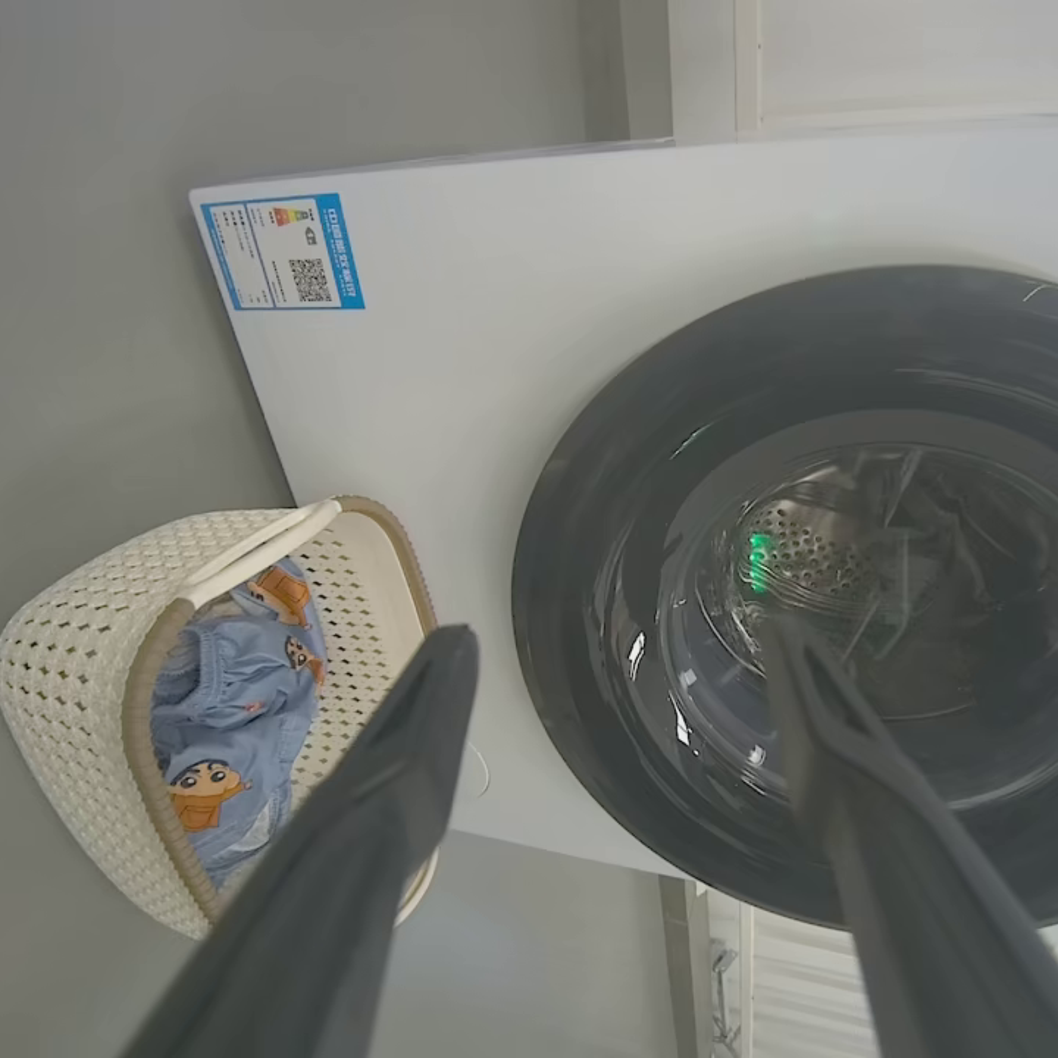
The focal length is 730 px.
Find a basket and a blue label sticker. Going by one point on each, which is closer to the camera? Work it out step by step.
Basket: pixel (88, 637), depth ≈ 34.8 cm
Blue label sticker: pixel (278, 237), depth ≈ 43.6 cm
Comparison: 34.8 < 43.6
Answer: basket
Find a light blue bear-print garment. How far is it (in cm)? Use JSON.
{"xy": [232, 695], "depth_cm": 43.5}
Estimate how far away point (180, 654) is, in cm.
42.3
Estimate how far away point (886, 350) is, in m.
0.356
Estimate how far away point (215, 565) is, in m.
0.362
